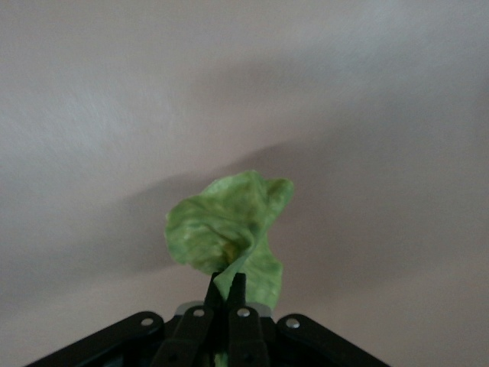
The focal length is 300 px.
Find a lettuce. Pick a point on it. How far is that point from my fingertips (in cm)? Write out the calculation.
Where the fingertips would meet: at (228, 298), depth ≈ 16.4 cm
Lettuce: at (230, 233), depth ≈ 16.0 cm
Ahead = object depth − fingertip depth = 16.0 − 16.4 = -0.4 cm
Right of the fingertips ≈ 0.1 cm
Down from the fingertips ≈ -3.7 cm
Total distance = √(ahead² + right² + down²) = √((-0.4)² + 0.1² + (-3.7)²) = 3.7 cm
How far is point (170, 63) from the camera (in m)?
0.256
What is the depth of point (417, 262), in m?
0.342
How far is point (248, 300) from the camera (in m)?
0.150
